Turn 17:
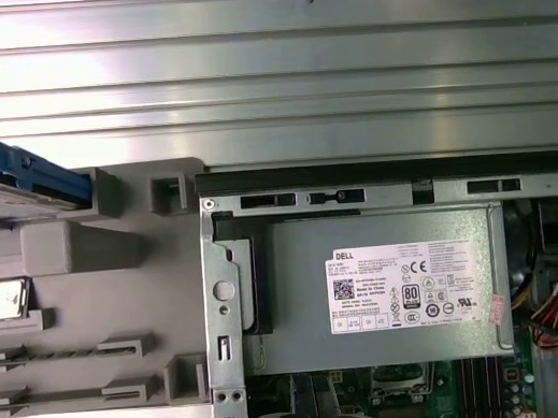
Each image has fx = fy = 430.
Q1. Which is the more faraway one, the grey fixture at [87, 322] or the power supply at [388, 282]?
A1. The grey fixture

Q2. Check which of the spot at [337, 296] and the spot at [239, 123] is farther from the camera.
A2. The spot at [239, 123]

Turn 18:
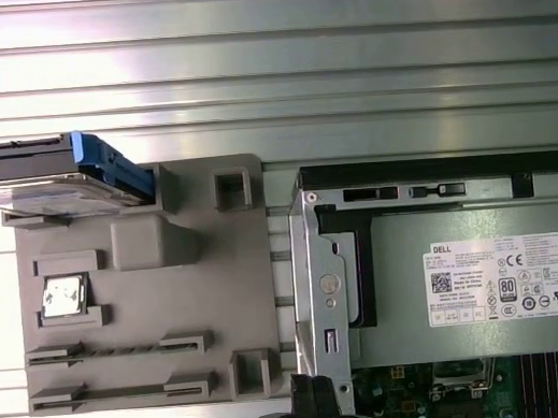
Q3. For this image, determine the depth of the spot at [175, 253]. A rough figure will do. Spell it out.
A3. Two hundred seventy-one millimetres

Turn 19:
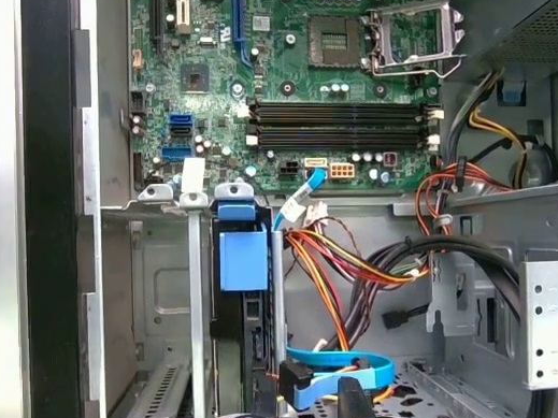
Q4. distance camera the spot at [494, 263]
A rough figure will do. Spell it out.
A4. Two hundred sixty millimetres

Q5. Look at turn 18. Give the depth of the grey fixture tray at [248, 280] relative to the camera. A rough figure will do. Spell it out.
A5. Three hundred sixty-five millimetres

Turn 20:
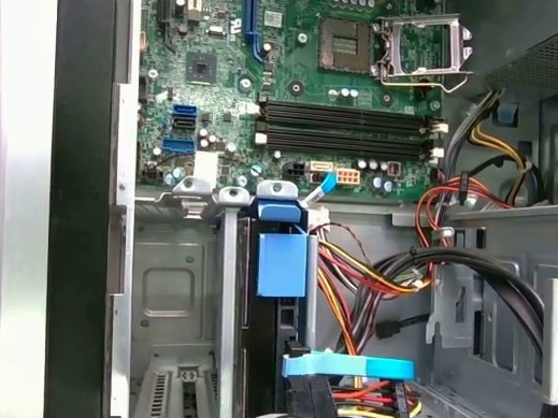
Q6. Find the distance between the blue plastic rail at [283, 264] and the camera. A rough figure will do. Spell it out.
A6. One hundred seventy-five millimetres

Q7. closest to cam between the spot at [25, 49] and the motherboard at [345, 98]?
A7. The spot at [25, 49]

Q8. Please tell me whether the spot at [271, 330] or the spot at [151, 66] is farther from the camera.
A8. The spot at [151, 66]

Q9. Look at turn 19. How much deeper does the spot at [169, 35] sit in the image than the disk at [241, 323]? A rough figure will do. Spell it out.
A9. One hundred thirty-eight millimetres

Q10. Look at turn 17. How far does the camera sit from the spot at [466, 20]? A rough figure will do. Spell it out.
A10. Three hundred ninety-six millimetres

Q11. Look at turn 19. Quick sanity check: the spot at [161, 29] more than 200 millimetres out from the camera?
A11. Yes

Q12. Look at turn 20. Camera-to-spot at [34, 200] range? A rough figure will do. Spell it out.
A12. One hundred forty-three millimetres

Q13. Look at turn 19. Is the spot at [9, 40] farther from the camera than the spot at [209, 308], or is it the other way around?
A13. The spot at [9, 40]

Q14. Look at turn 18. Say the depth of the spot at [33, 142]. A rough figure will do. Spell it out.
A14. Two hundred twenty-three millimetres

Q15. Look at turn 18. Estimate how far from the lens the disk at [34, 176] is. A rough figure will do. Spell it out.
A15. Two hundred twenty-two millimetres

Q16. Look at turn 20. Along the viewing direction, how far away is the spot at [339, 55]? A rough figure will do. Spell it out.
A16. Three hundred thirty-six millimetres

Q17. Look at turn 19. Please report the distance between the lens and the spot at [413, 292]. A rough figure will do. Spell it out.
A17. Three hundred fifty-two millimetres

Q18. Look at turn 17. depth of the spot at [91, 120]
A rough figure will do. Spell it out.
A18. Three hundred eighty-four millimetres

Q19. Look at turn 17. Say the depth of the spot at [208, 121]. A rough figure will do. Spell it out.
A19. Three hundred eighty-five millimetres

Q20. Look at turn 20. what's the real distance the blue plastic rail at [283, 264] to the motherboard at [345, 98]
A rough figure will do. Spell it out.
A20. Two hundred millimetres

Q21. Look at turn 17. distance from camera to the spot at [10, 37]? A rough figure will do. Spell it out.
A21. Three hundred ninety-one millimetres

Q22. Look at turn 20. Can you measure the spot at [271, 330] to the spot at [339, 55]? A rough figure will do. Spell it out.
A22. Two hundred thirty-eight millimetres

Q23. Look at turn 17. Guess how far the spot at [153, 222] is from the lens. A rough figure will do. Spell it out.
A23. Three hundred sixty-nine millimetres

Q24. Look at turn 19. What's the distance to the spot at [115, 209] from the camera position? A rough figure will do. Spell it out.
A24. One hundred eighty-eight millimetres

